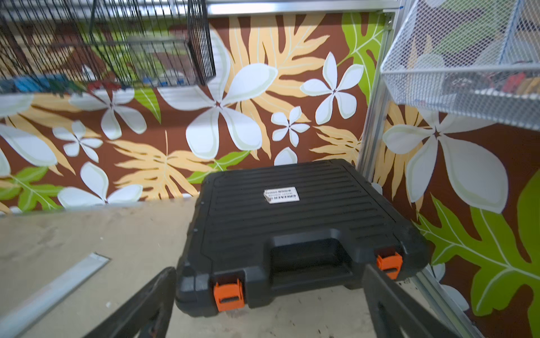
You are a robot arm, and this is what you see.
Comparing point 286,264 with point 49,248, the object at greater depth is point 49,248.
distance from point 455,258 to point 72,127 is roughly 80.5 cm
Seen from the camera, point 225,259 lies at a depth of 26.0 cm.
